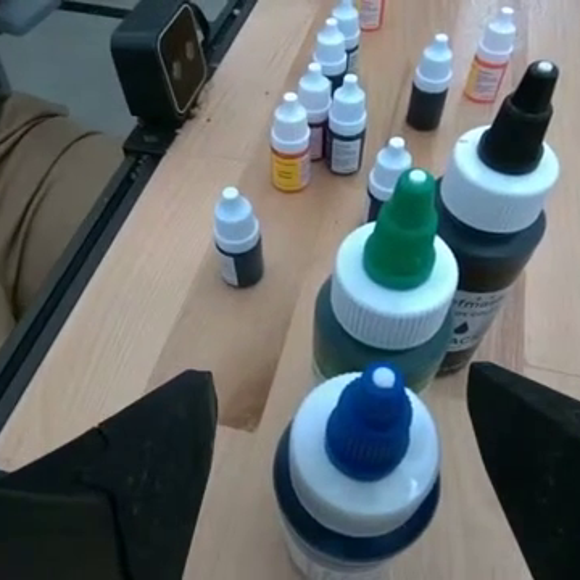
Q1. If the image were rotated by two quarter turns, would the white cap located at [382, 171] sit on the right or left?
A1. Left.

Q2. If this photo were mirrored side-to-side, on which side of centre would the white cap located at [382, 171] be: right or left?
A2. Left.

